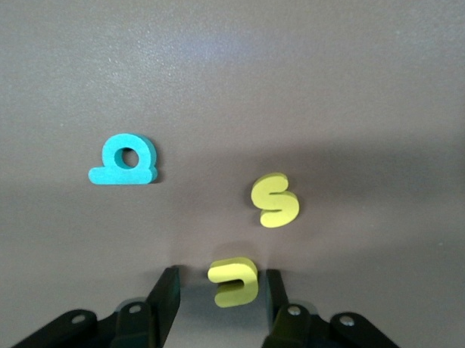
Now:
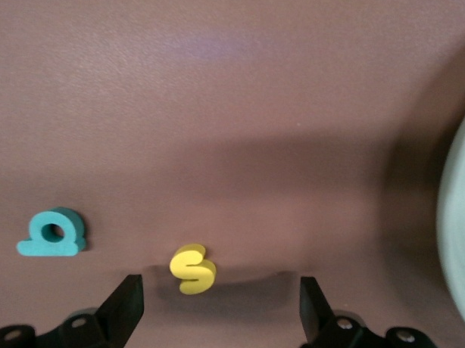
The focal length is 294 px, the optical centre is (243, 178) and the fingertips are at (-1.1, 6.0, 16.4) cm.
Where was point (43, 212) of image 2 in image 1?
[118, 135]
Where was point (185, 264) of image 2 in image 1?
[268, 192]
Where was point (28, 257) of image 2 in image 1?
[99, 186]
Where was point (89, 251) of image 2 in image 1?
[161, 183]
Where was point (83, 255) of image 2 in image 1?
[154, 187]
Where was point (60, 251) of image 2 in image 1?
[133, 179]
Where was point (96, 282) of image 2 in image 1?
[166, 218]
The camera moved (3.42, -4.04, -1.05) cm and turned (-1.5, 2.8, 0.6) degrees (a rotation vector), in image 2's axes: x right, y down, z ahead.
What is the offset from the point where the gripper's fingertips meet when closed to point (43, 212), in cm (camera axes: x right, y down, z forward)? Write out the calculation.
Same point in image 1: (118, 135)
Lens distortion: small
Corrected for the turn = (118, 135) rotated by (1.5, -2.8, -0.6) degrees = (100, 127)
Parallax in y = 127 − 212 = -85 px
Pixels from centre = 127 − 178 = -51 px
Depth = (focal length × move down − pixels from centre × move ahead) ÷ parallax = (294 × (-4.04) − (-51) × (-1.05)) ÷ (-85) = (-1187.76 − 53.55) ÷ (-85) = -1241.31 ÷ (-85) = 14.6 cm
Right of the camera ≈ -10.1 cm
Down from the camera ≈ 1.7 cm
From the fingertips = (right, down, depth) − fingertips = (-10.1, 1.7, 14.6) − (-1.1, 6.0, 16.4) = (-9.0, -4.3, -1.8) cm
If I closed now, would that point be between the fingertips? no
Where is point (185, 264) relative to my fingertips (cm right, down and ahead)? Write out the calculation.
Same point in image 1: (268, 192)
Lens distortion: small
Corrected for the turn = (268, 192) rotated by (1.5, -2.8, -0.6) degrees = (254, 184)
Parallax in y = 184 − 264 = -80 px
Pixels from centre = 184 − 178 = 6 px
Depth = (focal length × move down − pixels from centre × move ahead) ÷ parallax = (294 × (-4.04) − 6 × (-1.05)) ÷ (-80) = (-1187.76 − (-6.3)) ÷ (-80) = -1181.46 ÷ (-80) = 14.8 cm
Right of the camera = (x − centre x) × depth ÷ focal length = (185 − 243) × 14.8 ÷ 294 = -2.9 cm
Down from the camera = (y − centre y) × depth ÷ focal length = (264 − 178) × 14.8 ÷ 294 = 4.3 cm
From the fingertips = (right, down, depth) − fingertips = (-2.9, 4.3, 14.8) − (-1.1, 6.0, 16.4) = (-1.8, -1.7, -1.6) cm
If I closed now, would that point be between the fingertips? no
